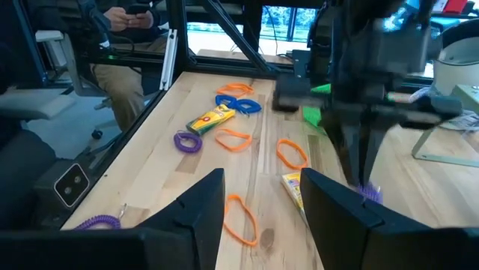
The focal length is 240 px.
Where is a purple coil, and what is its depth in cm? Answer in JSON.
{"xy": [107, 220], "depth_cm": 29.8}
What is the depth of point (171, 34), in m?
0.585
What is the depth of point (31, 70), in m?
2.153
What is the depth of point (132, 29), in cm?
119.6
